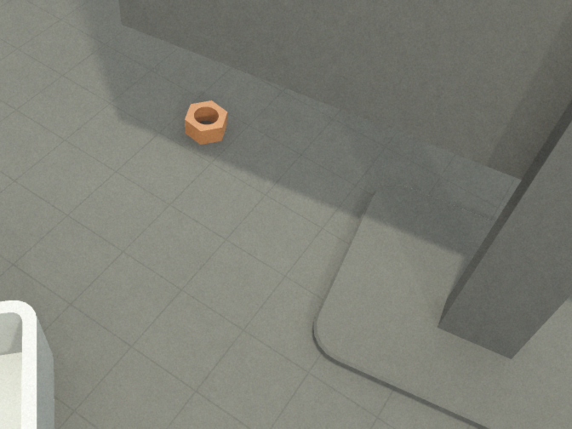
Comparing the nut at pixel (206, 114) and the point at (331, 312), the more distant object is the nut at pixel (206, 114).
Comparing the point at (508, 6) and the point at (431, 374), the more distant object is the point at (431, 374).
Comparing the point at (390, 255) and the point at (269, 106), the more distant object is the point at (269, 106).
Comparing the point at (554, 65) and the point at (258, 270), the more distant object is the point at (258, 270).
